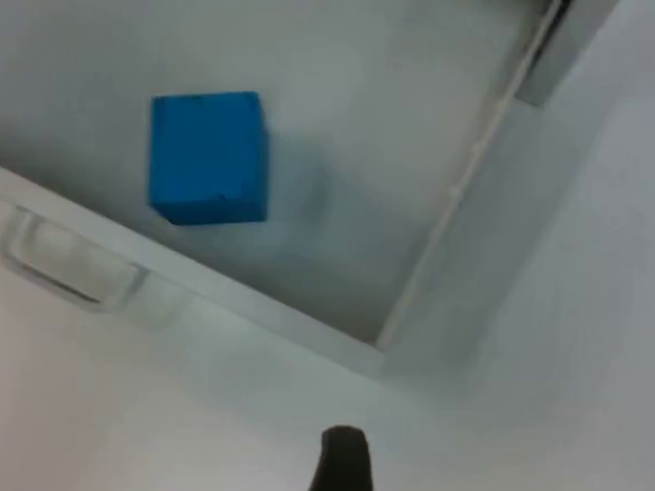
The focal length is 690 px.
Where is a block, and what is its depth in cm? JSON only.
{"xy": [208, 158], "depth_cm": 31.7}
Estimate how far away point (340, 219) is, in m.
0.37
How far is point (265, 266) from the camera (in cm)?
36.8
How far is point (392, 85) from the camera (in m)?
0.39
